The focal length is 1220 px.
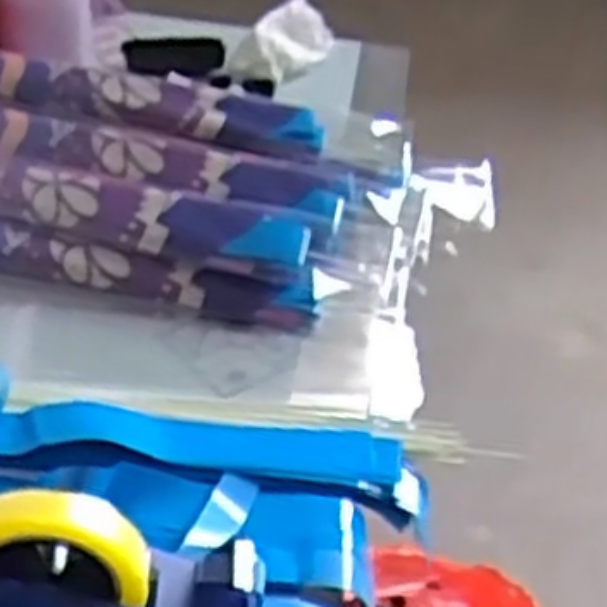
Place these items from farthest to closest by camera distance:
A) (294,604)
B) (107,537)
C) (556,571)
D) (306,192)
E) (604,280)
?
(604,280) → (556,571) → (306,192) → (294,604) → (107,537)

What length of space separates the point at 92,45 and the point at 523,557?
79.0cm

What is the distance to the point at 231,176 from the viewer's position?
41.67 inches

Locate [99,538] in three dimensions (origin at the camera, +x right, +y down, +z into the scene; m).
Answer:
(-0.106, 0.122, 0.628)

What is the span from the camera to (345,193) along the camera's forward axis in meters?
1.08

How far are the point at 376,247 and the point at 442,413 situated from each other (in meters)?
0.83

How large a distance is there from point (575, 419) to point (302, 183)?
0.87 meters

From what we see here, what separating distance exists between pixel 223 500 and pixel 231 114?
46.9 cm

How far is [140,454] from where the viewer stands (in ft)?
2.70

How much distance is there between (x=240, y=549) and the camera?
65.9 cm

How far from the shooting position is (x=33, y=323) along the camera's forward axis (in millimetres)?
989

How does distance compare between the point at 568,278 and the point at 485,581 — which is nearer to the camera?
the point at 485,581

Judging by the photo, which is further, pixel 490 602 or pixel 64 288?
pixel 490 602

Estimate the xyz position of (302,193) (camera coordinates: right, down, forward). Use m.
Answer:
(-0.001, -0.094, 1.047)

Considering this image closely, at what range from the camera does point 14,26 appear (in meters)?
1.29

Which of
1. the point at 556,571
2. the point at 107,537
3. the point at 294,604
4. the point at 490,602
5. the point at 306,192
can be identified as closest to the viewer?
the point at 107,537

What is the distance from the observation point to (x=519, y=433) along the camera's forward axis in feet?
5.99

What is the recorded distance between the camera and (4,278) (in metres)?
0.99

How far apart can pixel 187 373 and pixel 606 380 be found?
1008 millimetres

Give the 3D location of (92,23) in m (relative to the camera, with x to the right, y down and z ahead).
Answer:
(-0.235, -0.311, 1.344)

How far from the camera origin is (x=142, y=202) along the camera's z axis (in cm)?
101.9

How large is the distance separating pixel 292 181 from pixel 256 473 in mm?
317

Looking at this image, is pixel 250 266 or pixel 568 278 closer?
pixel 250 266
